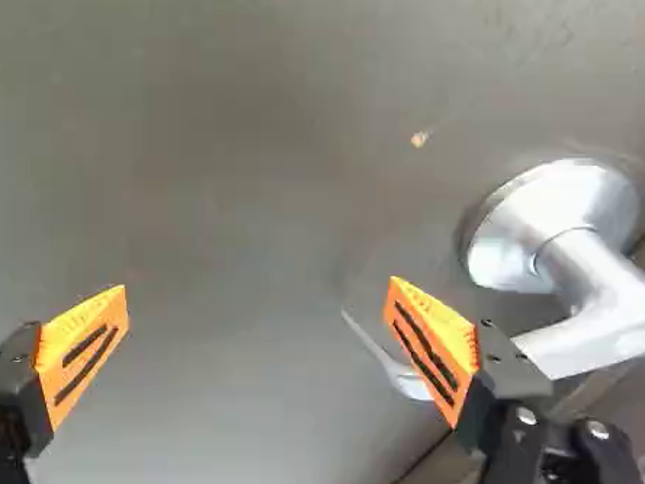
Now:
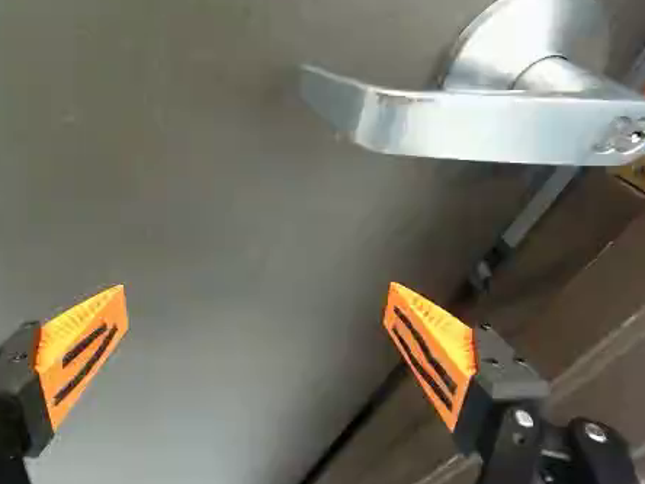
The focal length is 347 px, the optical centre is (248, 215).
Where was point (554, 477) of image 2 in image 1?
on the gripper
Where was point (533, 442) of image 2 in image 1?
on the gripper
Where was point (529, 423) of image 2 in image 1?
on the gripper
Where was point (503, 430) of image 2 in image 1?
on the gripper
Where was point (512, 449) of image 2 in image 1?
on the gripper
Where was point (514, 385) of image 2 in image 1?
on the gripper
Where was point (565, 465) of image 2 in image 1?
on the gripper
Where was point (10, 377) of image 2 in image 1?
on the gripper
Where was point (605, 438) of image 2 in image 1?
on the gripper
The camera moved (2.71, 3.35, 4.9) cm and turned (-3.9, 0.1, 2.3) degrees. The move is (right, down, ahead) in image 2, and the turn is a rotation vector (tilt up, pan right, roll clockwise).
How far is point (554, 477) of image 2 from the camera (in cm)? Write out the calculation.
In image 1: it moves with the camera, so can't triangulate
Depth ≈ 10.1 cm
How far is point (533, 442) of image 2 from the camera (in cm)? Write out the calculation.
In image 1: it moves with the camera, so can't triangulate
Depth ≈ 9.6 cm
